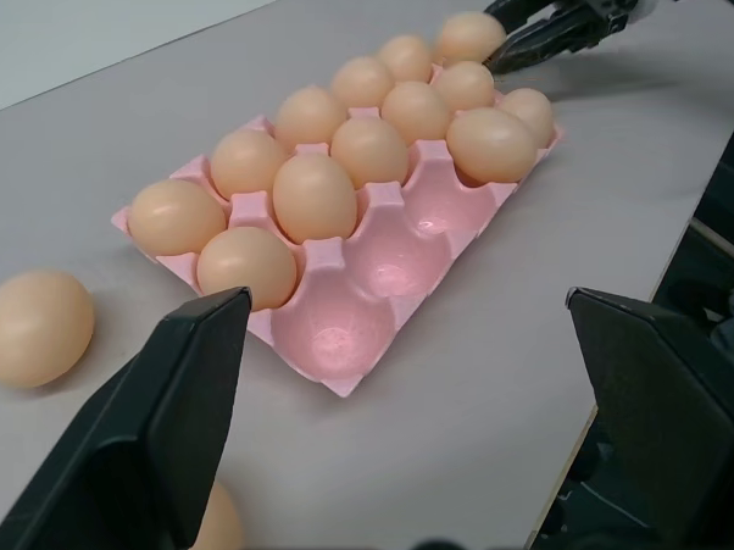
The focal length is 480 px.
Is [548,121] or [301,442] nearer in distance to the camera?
[301,442]

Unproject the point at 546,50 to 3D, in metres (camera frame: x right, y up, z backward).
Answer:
(0.116, 0.145, -0.309)

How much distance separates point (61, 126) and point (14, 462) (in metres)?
0.199

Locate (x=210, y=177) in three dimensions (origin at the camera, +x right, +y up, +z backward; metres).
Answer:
(-0.077, 0.048, -0.237)

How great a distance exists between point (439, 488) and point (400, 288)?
0.280 feet

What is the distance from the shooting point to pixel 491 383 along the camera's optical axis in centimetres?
20.6

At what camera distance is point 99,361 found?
196mm

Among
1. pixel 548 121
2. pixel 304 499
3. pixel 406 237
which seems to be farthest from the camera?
pixel 548 121

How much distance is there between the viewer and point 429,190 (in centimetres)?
24.4

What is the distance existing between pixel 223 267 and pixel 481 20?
24.5 centimetres

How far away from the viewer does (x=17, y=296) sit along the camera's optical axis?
0.176 m

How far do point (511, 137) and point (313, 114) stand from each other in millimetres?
102

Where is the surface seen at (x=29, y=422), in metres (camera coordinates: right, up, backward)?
(-0.127, -0.056, -0.177)

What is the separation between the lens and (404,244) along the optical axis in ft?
0.750

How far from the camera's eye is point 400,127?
10.15 inches

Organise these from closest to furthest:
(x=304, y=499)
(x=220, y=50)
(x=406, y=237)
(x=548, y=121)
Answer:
(x=304, y=499) < (x=406, y=237) < (x=548, y=121) < (x=220, y=50)

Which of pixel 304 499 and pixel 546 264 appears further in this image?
pixel 546 264

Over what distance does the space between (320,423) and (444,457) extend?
50mm

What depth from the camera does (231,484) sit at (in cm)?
17.3

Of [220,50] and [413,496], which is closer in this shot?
[413,496]

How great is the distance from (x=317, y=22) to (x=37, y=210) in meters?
0.259

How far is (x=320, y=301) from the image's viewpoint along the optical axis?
20.5 cm

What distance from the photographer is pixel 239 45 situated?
13.92 inches
